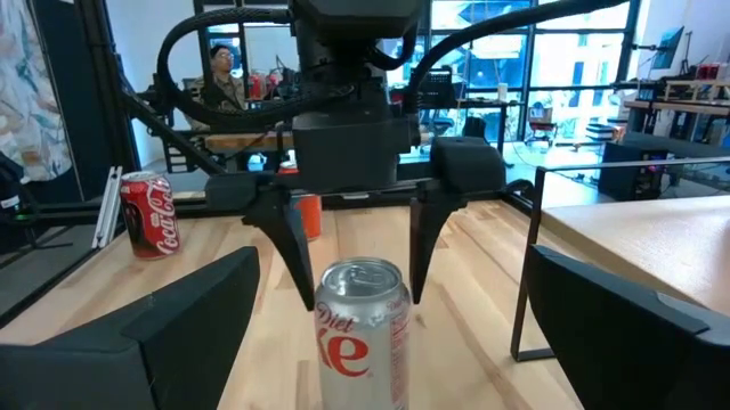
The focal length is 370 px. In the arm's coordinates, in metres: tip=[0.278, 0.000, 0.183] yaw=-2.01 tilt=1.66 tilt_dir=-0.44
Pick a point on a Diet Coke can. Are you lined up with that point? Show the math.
Diet Coke can: pixel (363, 300)
Spot straight below the gripper: below the image
Gap right in the image: about -0.013 m
Gap up in the image: about 0.102 m
Image right, in the arm's axes = (cos(yaw), sin(yaw)) = (cos(-2.01), sin(-2.01)) = (-0.425, -0.905)
Image up, in the arm's axes = (-sin(yaw), cos(yaw)) = (0.905, -0.425)
Move = gap right * image right + gap up * image up = -0.013 * (-0.425, -0.905) + 0.102 * (0.905, -0.425) = (0.098, -0.032) m
New position = tip + move = (0.278, 0.000) + (0.098, -0.032) = (0.376, -0.032) m
Distance to move = sqrt(0.098^2 + (-0.032)^2) = 0.103 m
Lined up (within 0.02 m)? 0.103 >= 0.02, so no
